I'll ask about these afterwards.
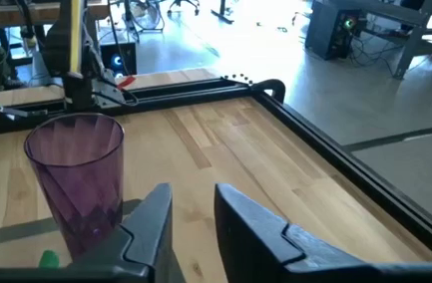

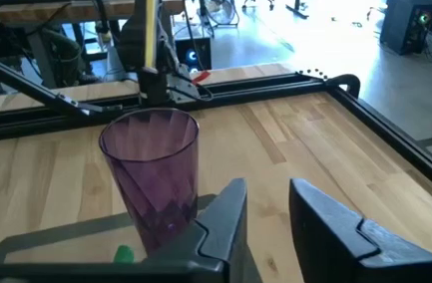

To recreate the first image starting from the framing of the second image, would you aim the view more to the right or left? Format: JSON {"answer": "right"}
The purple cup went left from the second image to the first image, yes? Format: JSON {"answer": "yes"}
